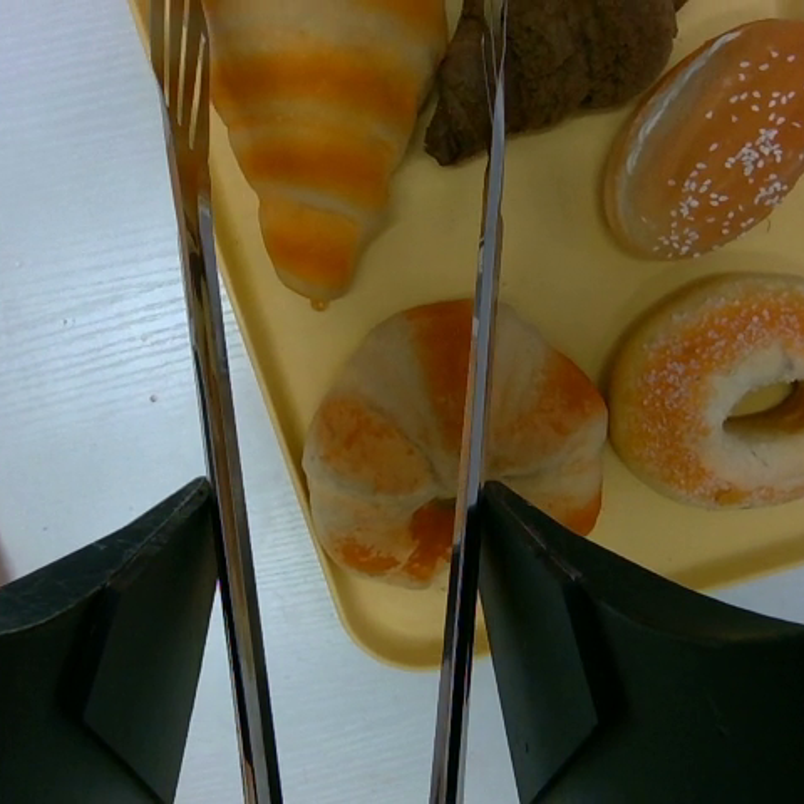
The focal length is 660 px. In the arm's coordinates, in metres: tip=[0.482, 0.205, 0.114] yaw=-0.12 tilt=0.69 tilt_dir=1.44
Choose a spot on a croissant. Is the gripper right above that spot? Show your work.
Croissant: at (322, 82)
Going straight down, the gripper lands at: (347, 430)
Error right in the image ≈ -0.005 m
Error up in the image ≈ 0.103 m
Image right, in the arm's axes = (cos(yaw), sin(yaw)) = (cos(-0.12), sin(-0.12)) = (0.993, -0.120)
Image up, in the arm's axes = (-sin(yaw), cos(yaw)) = (0.120, 0.993)
Move = error right * image right + error up * image up = -0.005 * (0.993, -0.120) + 0.103 * (0.120, 0.993) = (0.007, 0.103) m
New position = tip + move = (0.482, 0.205) + (0.007, 0.103) = (0.489, 0.308) m
Distance to move = sqrt(0.007^2 + 0.103^2) = 0.103 m
Lined up (within 0.02 m)? 0.103 >= 0.02, so no
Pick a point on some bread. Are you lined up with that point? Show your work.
Bread: at (721, 141)
Going straight down, the gripper lands at: (347, 430)
Error right in the image ≈ 0.112 m
Error up in the image ≈ 0.086 m
Image right, in the arm's axes = (cos(yaw), sin(yaw)) = (cos(-0.12), sin(-0.12)) = (0.993, -0.120)
Image up, in the arm's axes = (-sin(yaw), cos(yaw)) = (0.120, 0.993)
Move = error right * image right + error up * image up = 0.112 * (0.993, -0.120) + 0.086 * (0.120, 0.993) = (0.122, 0.072) m
New position = tip + move = (0.482, 0.205) + (0.122, 0.072) = (0.604, 0.277) m
Distance to move = sqrt(0.122^2 + 0.072^2) = 0.142 m
Lined up (within 0.02 m)? 0.142 >= 0.02, so no
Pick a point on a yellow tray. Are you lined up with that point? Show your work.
Yellow tray: at (572, 283)
Going straight down, the gripper lands at: (347, 430)
Error right in the image ≈ 0.082 m
Error up in the image ≈ 0.045 m
Image right, in the arm's axes = (cos(yaw), sin(yaw)) = (cos(-0.12), sin(-0.12)) = (0.993, -0.120)
Image up, in the arm's axes = (-sin(yaw), cos(yaw)) = (0.120, 0.993)
Move = error right * image right + error up * image up = 0.082 * (0.993, -0.120) + 0.045 * (0.120, 0.993) = (0.087, 0.035) m
New position = tip + move = (0.482, 0.205) + (0.087, 0.035) = (0.569, 0.240) m
Distance to move = sqrt(0.087^2 + 0.035^2) = 0.094 m
Lined up (within 0.02 m)? 0.094 >= 0.02, so no
